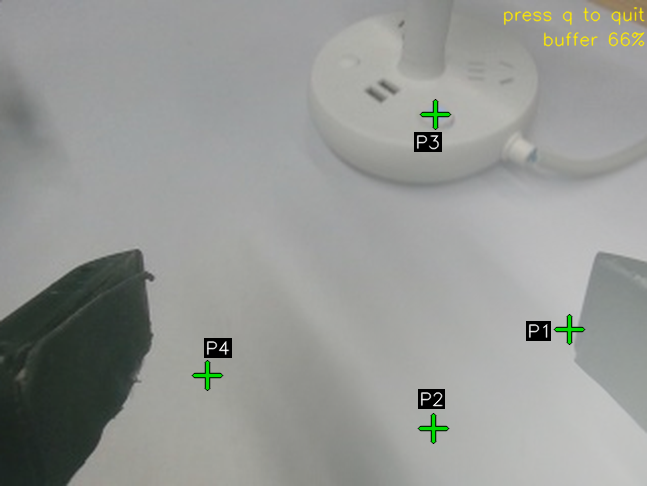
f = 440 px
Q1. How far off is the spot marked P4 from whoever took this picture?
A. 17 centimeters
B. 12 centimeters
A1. A

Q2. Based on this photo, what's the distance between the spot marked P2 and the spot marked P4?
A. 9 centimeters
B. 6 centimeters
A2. A

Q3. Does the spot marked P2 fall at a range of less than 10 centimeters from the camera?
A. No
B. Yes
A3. A

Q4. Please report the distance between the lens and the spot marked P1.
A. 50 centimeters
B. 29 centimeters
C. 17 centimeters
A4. C

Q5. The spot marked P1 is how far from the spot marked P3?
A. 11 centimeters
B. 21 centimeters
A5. A

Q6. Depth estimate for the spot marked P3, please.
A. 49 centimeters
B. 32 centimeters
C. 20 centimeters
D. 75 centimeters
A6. C

